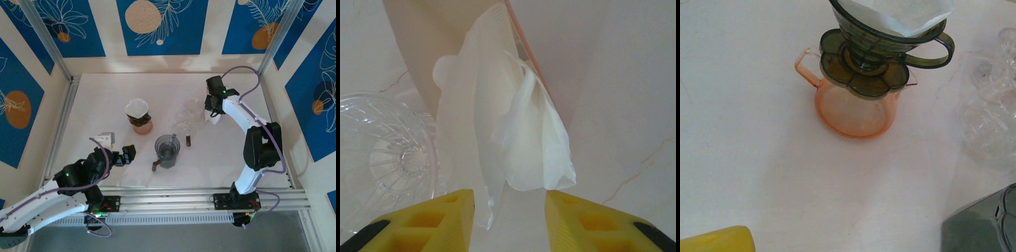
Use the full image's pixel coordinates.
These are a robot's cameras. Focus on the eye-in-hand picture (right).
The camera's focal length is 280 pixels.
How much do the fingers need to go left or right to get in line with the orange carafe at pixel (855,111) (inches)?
Left 1.7 in
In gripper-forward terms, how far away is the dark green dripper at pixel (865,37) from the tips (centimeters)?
15.6 cm
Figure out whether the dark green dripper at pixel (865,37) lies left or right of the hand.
Left
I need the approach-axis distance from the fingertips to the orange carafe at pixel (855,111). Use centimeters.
25.9 cm
